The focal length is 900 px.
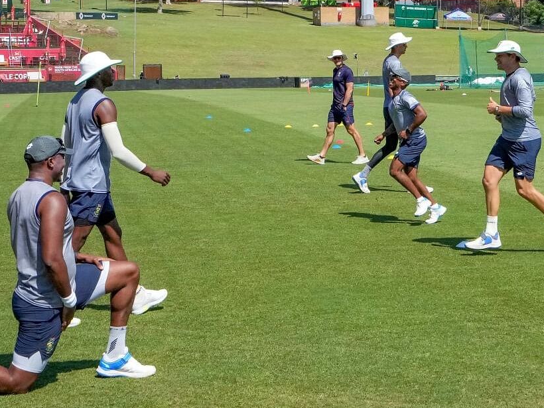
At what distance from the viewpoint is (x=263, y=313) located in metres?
7.34

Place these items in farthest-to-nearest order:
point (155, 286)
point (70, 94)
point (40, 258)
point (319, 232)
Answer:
1. point (70, 94)
2. point (319, 232)
3. point (155, 286)
4. point (40, 258)

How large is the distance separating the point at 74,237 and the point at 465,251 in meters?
4.28

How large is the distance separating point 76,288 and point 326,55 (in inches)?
2836

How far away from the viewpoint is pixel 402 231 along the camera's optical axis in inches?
428

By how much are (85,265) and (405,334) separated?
243cm

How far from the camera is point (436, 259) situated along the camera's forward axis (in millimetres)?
9276

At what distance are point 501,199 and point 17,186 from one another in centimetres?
755

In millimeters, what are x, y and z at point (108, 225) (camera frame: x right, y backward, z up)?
(-1407, -7726, -188)

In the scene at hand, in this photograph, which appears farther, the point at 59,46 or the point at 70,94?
the point at 59,46

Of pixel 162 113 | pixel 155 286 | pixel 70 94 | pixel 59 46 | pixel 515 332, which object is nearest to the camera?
pixel 515 332

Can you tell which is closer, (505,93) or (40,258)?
(40,258)

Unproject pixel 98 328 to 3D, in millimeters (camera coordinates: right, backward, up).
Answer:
(-1376, -7121, -984)

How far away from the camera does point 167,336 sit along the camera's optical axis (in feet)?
22.3

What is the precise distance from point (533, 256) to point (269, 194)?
5193 millimetres

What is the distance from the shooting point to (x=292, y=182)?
48.7ft

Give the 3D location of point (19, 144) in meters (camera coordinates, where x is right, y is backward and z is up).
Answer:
(-5.82, -20.67, 1.36)

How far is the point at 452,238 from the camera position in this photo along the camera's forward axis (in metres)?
10.3

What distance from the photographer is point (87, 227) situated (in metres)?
7.48

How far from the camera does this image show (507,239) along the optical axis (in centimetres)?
1014

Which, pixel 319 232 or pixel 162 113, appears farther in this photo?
pixel 162 113

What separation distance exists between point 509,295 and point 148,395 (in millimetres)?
3611

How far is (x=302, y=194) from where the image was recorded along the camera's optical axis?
1363cm
